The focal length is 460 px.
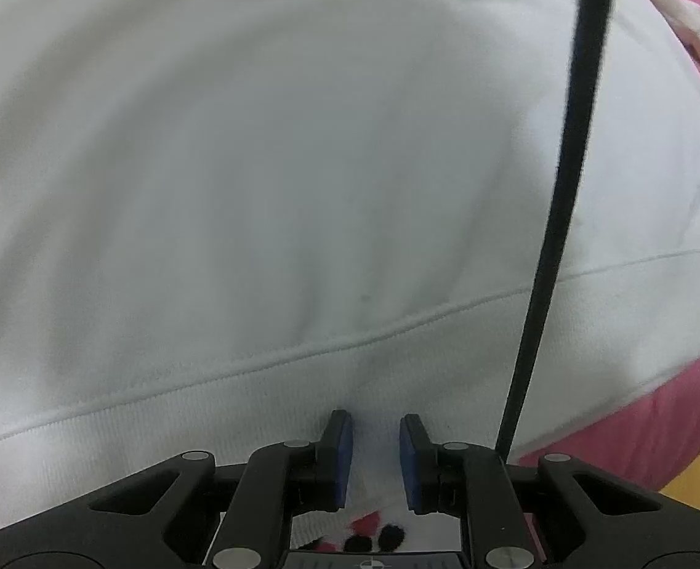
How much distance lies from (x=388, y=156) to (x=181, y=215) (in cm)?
9.8

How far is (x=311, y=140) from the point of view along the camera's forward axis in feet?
0.674

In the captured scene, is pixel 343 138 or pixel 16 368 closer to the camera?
pixel 16 368

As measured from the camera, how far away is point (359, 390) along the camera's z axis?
0.563 ft

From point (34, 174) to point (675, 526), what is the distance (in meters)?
0.250

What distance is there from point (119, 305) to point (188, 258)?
0.033 meters

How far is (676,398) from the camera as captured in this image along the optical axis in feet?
0.691

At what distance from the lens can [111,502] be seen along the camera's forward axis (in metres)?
0.076

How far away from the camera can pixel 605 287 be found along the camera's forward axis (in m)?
0.214

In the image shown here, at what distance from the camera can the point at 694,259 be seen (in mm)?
236

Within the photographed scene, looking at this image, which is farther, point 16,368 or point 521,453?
point 521,453

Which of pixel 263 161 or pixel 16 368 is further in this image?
pixel 263 161

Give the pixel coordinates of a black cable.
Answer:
[575, 159]

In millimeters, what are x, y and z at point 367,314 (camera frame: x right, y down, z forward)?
(7, 12, 182)

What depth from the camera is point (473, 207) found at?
213 mm

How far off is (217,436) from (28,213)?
12.8cm

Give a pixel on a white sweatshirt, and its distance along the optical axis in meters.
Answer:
[248,159], 0.195 meters

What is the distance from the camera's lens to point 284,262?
7.18 inches

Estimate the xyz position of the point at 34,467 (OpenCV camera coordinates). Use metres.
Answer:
(-0.121, 0.065, 0.133)
